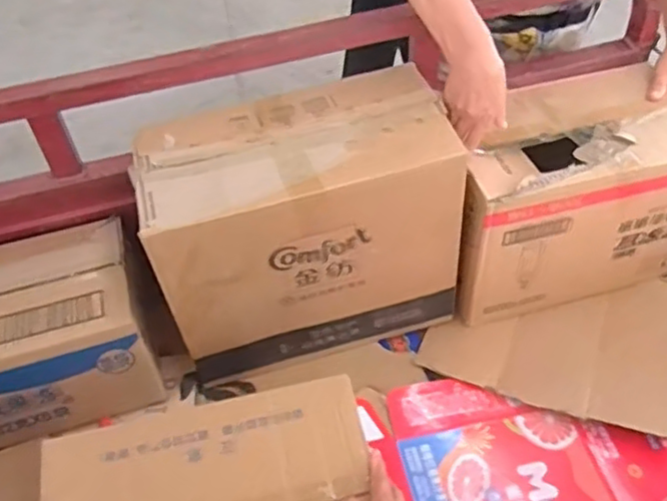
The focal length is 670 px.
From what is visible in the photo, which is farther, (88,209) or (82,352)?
(88,209)

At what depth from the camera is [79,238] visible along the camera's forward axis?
3.425 ft

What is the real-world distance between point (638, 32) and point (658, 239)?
343mm

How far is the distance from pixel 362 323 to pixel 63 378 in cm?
44.0

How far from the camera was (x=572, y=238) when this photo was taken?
1.007 m

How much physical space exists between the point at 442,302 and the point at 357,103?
34.7 centimetres

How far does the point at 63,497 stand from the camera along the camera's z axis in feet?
2.400

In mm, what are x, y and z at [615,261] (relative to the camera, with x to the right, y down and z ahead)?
(457, 17, 1079)

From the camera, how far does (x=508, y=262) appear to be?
1005 mm

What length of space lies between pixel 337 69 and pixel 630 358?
633 mm

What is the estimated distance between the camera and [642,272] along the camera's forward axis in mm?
1125

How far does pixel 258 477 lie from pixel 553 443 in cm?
45.4

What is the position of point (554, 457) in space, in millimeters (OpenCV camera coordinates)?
(309, 289, 931)

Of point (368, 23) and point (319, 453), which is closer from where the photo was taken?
point (319, 453)

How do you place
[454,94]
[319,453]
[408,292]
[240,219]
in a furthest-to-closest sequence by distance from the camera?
1. [408,292]
2. [454,94]
3. [240,219]
4. [319,453]

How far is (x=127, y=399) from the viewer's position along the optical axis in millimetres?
990

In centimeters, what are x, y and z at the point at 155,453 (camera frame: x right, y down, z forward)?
(-19.9, 22.7, 74.5)

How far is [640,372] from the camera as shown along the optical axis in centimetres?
102.1

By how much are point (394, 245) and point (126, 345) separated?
0.392 metres

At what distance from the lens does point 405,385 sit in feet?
3.351

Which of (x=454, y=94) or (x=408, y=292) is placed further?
(x=408, y=292)

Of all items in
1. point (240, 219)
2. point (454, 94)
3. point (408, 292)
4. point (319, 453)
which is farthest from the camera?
point (408, 292)

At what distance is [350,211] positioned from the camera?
0.859 meters
